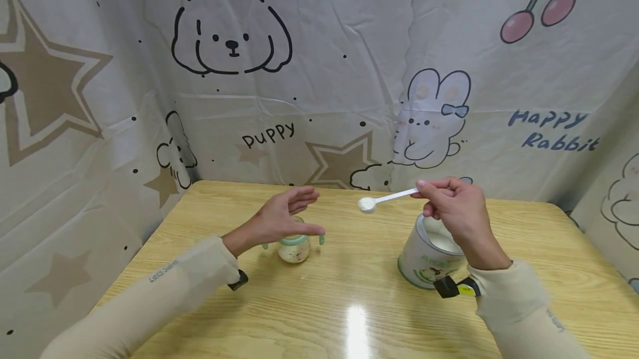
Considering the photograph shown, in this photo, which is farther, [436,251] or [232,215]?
[232,215]

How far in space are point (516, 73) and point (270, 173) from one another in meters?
0.594

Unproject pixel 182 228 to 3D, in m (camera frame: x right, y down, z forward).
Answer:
(-0.322, 0.125, 0.576)

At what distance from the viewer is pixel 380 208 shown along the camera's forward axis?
638 millimetres

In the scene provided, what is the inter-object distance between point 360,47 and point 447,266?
458mm

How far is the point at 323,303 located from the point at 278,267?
0.118m

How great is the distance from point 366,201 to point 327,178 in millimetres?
297

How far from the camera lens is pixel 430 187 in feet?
1.165

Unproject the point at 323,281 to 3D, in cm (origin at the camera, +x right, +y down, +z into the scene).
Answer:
(0.7, 22.1, 48.2)

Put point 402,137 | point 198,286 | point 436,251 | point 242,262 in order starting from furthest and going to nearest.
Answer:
1. point 402,137
2. point 242,262
3. point 436,251
4. point 198,286

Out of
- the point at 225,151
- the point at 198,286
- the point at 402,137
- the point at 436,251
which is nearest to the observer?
the point at 198,286

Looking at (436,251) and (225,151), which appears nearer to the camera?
(436,251)

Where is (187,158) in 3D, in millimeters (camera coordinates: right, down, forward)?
(-377, -68, 699)

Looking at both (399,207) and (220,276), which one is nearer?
(220,276)

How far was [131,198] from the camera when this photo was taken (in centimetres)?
50.2

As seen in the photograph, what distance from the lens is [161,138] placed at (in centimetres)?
58.2

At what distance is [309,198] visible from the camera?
0.439 meters

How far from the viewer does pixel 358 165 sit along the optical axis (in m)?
0.637

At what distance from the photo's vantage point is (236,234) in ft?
1.125

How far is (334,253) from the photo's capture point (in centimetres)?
53.1

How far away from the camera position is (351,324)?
41.5 centimetres

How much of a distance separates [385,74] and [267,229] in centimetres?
39.8

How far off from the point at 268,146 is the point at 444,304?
529mm
